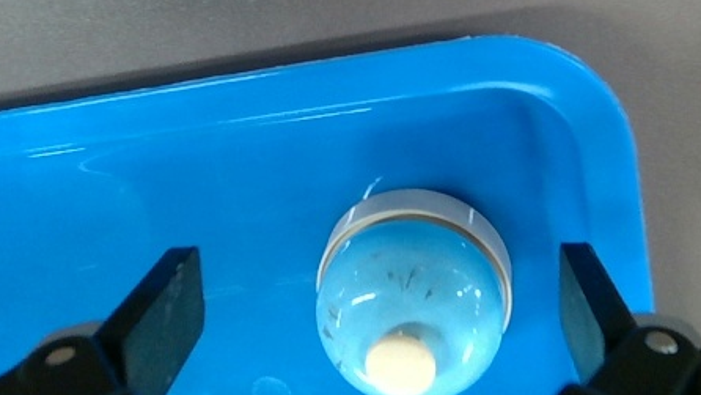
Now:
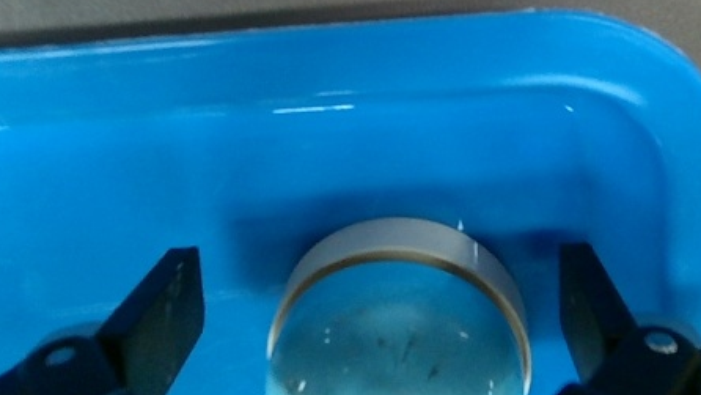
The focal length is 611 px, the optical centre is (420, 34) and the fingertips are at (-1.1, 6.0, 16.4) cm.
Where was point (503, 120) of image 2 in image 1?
[470, 112]
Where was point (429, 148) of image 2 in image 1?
[418, 137]
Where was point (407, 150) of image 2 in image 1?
[402, 139]
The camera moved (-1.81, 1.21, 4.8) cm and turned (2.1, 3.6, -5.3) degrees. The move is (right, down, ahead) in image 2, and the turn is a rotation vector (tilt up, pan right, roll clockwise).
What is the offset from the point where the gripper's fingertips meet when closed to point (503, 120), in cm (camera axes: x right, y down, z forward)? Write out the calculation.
In image 1: (470, 112)
Lens distortion: small
Corrected for the turn = (470, 112) rotated by (-2.1, -3.6, 5.3) degrees = (423, 137)
Disparity in x = 423 − 503 = -80 px
Pixels from centre = 423 − 420 = 3 px
Depth = (focal length × move right − pixels from centre × move ahead) / disparity = (611 × (-1.81) − 3 × 4.8) / (-80) = (-1105.91 − 14.4) / (-80) = -1120.31 / (-80) = 14.0 cm
Right of the camera = (x − centre x) × depth / focal length = (503 − 420) × 14.0 / 611 = 1.9 cm
Down from the camera = (y − centre y) × depth / focal length = (120 − 34) × 14.0 / 611 = 2.0 cm
Offset = (right, down, depth) − fingertips = (1.9, 2.0, 14.0) − (-1.1, 6.0, 16.4) = (3.0, -4.0, -2.4) cm
If I closed now, would that point be between the fingertips? no
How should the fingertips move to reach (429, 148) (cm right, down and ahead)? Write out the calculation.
In image 1: (418, 137)
Lens distortion: small
Corrected for the turn = (418, 137) rotated by (-2.1, -3.6, 5.3) degrees = (369, 158)
Disparity in x = 369 − 429 = -60 px
Pixels from centre = 369 − 420 = -51 px
Depth = (focal length × move right − pixels from centre × move ahead) / disparity = (611 × (-1.81) − (-51) × 4.8) / (-60) = (-1105.91 − (-244.8)) / (-60) = -861.11 / (-60) = 14.4 cm
Right of the camera = (x − centre x) × depth / focal length = (429 − 420) × 14.4 / 611 = 0.2 cm
Down from the camera = (y − centre y) × depth / focal length = (148 − 34) × 14.4 / 611 = 2.7 cm
Offset = (right, down, depth) − fingertips = (0.2, 2.7, 14.4) − (-1.1, 6.0, 16.4) = (1.3, -3.3, -2.0) cm
If I closed now, would that point be between the fingertips? no
